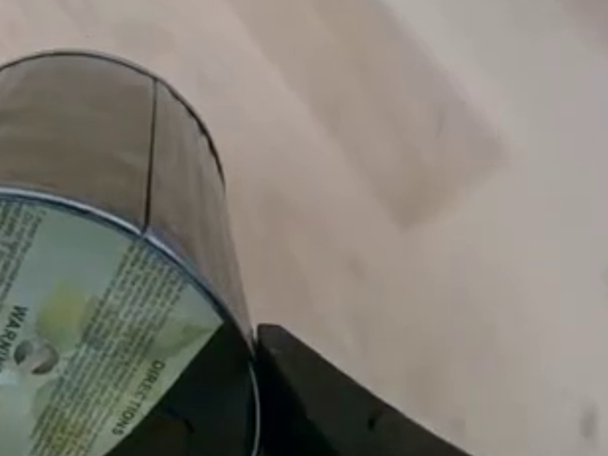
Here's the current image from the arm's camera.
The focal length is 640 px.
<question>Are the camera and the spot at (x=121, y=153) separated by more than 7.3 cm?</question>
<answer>yes</answer>
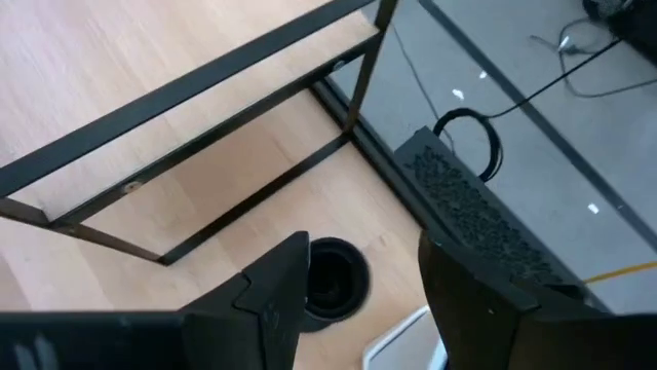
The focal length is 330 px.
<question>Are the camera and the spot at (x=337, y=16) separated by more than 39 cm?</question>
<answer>no</answer>
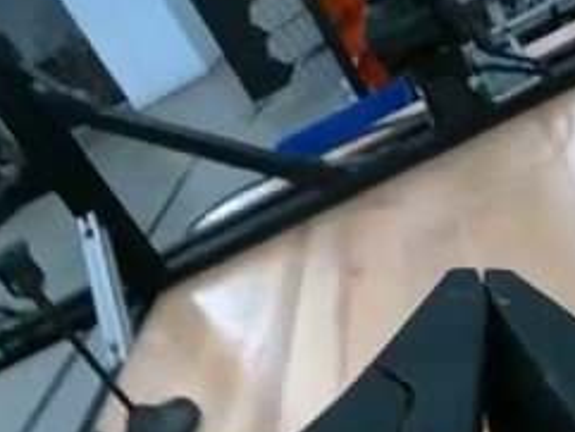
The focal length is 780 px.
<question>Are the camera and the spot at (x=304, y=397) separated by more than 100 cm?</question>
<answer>no</answer>
